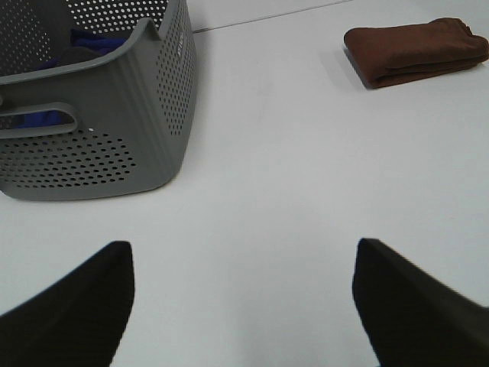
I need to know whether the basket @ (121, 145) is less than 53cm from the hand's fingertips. Yep.
